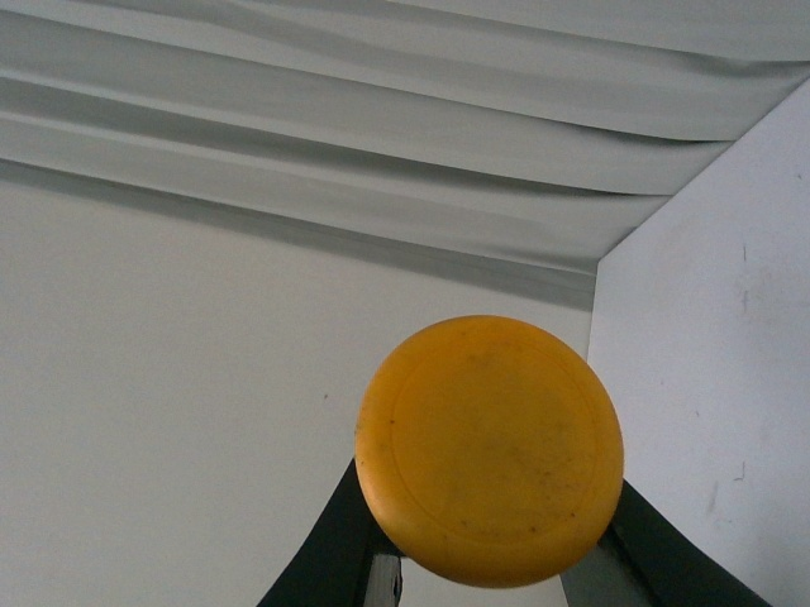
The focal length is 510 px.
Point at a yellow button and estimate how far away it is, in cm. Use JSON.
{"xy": [490, 454], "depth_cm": 6.5}
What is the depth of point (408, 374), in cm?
7.0
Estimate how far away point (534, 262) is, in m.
0.863
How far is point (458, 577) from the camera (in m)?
0.062
